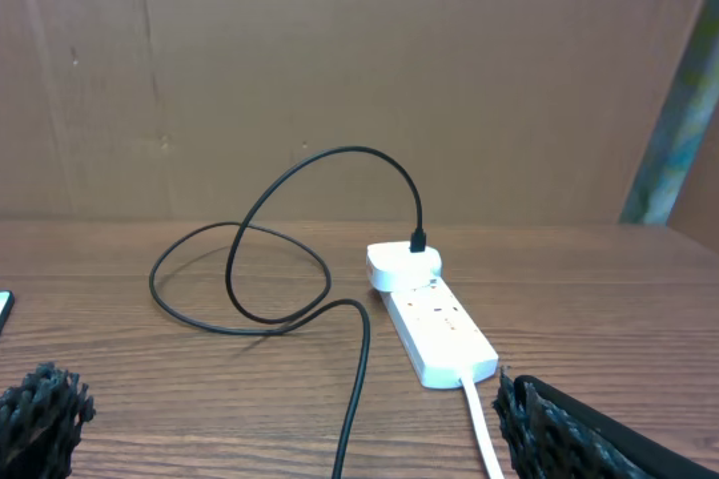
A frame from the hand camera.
the socket at column 442, row 326 distance (gripper tips): 0.307 metres
the white adapter at column 404, row 262 forward distance from tips along the gripper's axis: 0.296 metres
